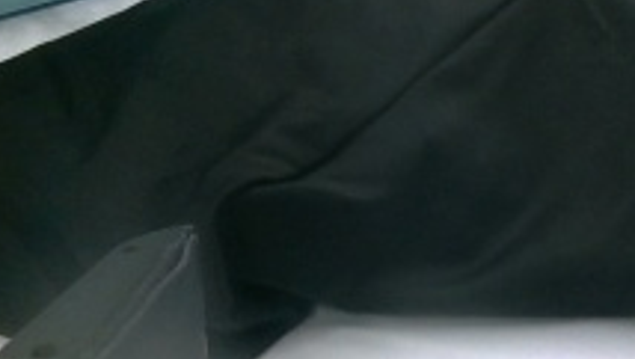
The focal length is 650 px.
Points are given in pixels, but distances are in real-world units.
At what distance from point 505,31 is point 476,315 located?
0.269 ft

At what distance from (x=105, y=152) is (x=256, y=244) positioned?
0.061 meters

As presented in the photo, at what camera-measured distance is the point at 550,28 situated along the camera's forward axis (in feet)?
0.604

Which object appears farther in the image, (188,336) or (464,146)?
(464,146)

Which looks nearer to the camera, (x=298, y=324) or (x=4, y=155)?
(x=298, y=324)

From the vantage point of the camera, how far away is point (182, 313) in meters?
0.089

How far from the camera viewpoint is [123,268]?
0.085m

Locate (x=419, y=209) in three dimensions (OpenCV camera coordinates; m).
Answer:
(0.027, 0.008, 0.165)

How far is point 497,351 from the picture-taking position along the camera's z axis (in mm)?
157

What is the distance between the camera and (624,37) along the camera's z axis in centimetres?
17.8

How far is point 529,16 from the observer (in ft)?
0.606

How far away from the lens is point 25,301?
17.7 centimetres

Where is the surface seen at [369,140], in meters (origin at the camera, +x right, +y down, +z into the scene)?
(0.014, -0.010, 0.173)

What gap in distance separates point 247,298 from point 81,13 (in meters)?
0.205

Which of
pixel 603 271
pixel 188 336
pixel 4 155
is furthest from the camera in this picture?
pixel 4 155

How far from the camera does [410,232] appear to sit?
6.46 inches

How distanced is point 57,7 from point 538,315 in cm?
26.4

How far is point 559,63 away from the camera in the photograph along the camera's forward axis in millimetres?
180

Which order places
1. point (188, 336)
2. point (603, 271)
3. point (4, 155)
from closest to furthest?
point (188, 336)
point (603, 271)
point (4, 155)

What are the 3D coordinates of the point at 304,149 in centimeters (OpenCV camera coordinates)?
(-0.3, -0.8, 17.7)

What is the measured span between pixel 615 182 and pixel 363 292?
0.073 metres

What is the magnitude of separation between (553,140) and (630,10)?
48 millimetres

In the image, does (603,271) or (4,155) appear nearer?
(603,271)
